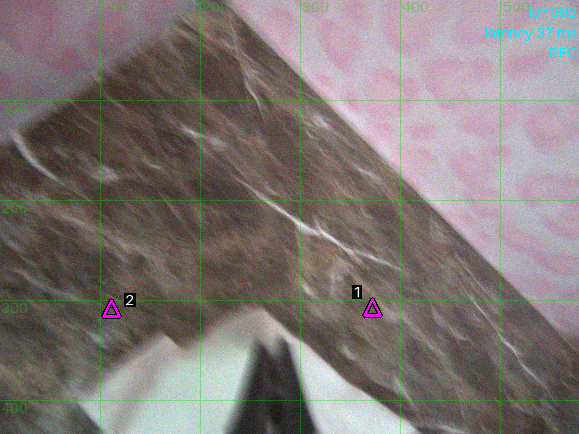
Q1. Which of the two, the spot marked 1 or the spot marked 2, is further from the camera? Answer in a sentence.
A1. Given the spot marked 1 and the spot marked 2, the farther one from the lens is the spot marked 1.

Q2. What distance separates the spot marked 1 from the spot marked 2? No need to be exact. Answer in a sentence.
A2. distance from the spot marked 1 to the spot marked 2 is roughly 281 millimetres

